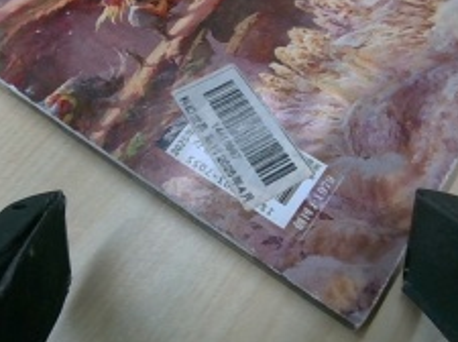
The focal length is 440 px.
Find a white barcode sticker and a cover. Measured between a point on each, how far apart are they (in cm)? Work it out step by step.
White barcode sticker: at (251, 149), depth ≈ 11.5 cm
Cover: at (277, 68), depth ≈ 12.5 cm
Gap in the image plane ≈ 2.5 cm
Depth gap = 12.5 − 11.5 = 1.0 cm
Straight-line distance = √(gap in the image plane² + depth gap²) = √(2.5² + 1.0²) = 2.7 cm
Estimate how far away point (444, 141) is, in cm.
11.4
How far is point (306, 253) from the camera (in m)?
0.10
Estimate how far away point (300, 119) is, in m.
0.12
